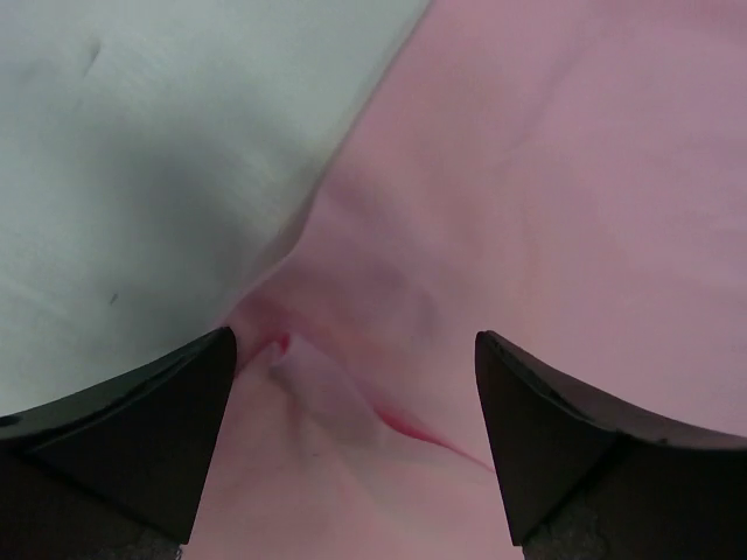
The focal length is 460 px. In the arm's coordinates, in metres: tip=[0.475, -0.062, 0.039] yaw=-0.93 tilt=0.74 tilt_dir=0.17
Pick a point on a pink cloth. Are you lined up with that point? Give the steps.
Pink cloth: pixel (535, 186)
Going straight down, the gripper lands at: (338, 321)
Error right in the image: about 0.079 m
Error up in the image: about 0.048 m
Image right, in the arm's axes = (cos(yaw), sin(yaw)) = (cos(-0.93), sin(-0.93)) = (0.598, -0.802)
Image up, in the arm's axes = (-sin(yaw), cos(yaw)) = (0.802, 0.598)
Move = error right * image right + error up * image up = 0.079 * (0.598, -0.802) + 0.048 * (0.802, 0.598) = (0.086, -0.035) m
Target = tip + move = (0.475, -0.062) + (0.086, -0.035) = (0.561, -0.097) m
Distance to move = sqrt(0.086^2 + (-0.035)^2) = 0.093 m
Lined up (within 0.02 m)? 0.093 >= 0.02, so no
